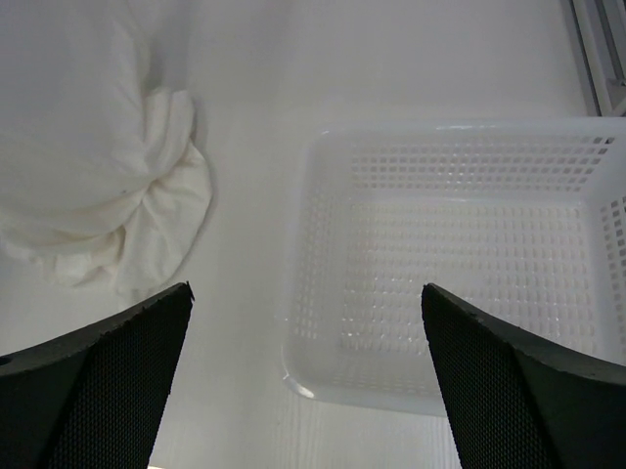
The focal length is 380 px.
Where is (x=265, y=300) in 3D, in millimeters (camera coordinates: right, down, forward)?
(-55, 73, 450)

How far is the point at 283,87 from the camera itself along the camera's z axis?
1.796ft

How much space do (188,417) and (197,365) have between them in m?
0.055

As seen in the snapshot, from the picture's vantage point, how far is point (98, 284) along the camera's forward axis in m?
0.491

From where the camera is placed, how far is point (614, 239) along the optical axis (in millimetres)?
384

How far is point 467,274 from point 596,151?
171mm

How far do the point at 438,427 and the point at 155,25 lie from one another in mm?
714

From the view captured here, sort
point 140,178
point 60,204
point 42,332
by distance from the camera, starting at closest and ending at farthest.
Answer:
point 60,204
point 140,178
point 42,332

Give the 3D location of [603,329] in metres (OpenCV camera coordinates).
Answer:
(0.290, 0.092, 0.379)

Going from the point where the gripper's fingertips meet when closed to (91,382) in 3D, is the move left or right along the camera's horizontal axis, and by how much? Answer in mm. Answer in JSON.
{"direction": "left", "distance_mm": 44}

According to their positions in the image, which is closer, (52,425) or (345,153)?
(52,425)

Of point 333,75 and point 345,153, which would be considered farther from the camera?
point 333,75

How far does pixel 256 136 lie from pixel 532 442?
1.643 ft

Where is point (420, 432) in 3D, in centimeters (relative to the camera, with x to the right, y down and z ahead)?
(10.8, 19.5, 38.1)

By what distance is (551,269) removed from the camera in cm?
40.8

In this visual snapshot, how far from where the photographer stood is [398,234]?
447 millimetres

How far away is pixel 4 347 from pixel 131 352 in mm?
527

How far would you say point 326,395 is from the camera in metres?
0.307

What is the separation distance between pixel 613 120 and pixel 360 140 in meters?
0.232

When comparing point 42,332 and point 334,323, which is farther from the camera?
point 42,332

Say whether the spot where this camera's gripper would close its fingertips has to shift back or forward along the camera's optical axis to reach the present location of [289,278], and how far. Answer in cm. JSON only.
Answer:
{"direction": "forward", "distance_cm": 19.9}

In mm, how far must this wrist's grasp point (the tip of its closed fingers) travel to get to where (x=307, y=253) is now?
224

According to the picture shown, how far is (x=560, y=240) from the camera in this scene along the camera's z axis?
0.416 metres

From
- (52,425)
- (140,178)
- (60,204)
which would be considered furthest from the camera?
(140,178)

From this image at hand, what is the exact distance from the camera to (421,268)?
43.1 cm

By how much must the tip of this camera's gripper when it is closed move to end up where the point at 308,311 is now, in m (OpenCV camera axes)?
(0.000, 0.050, 0.219)

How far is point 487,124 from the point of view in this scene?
0.363 metres
